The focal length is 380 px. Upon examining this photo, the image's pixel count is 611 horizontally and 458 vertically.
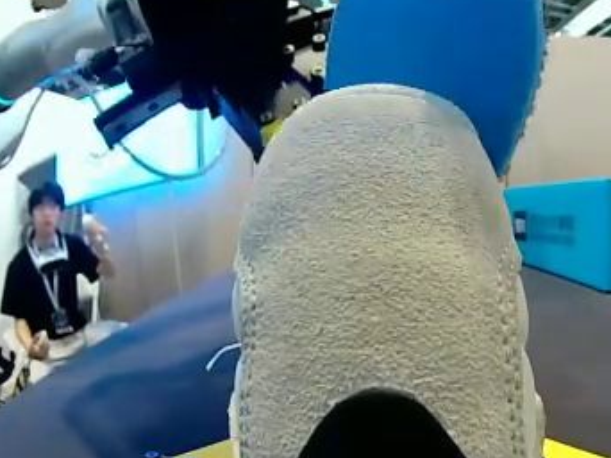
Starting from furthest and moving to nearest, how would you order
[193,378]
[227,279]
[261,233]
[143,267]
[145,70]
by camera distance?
1. [143,267]
2. [227,279]
3. [193,378]
4. [145,70]
5. [261,233]

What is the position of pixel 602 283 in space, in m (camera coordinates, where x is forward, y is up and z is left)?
(0.346, -0.052, -0.353)

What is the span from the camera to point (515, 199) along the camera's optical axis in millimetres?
605

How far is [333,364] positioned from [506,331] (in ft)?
0.114

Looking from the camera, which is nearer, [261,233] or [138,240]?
[261,233]

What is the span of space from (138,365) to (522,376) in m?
0.343

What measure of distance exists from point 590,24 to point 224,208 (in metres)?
4.468

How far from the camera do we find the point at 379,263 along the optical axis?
7.1 centimetres

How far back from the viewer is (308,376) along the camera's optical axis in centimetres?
6.7

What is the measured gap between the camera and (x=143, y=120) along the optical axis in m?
0.142

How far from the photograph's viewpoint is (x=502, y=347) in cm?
6.2

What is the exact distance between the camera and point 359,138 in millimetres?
83

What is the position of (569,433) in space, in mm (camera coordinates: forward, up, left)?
(126, -95, -123)

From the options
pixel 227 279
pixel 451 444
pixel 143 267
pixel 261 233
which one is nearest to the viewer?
pixel 451 444

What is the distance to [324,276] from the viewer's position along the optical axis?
0.240 ft

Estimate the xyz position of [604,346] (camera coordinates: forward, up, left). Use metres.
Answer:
(0.207, -0.081, -0.224)

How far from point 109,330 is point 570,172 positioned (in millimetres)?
2467

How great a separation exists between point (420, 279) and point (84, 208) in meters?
2.485

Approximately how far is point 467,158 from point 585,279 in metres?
0.447

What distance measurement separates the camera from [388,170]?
0.258 feet

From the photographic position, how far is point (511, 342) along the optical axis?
0.063m

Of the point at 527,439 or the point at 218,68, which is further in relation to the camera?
the point at 218,68

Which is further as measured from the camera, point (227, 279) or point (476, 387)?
point (227, 279)
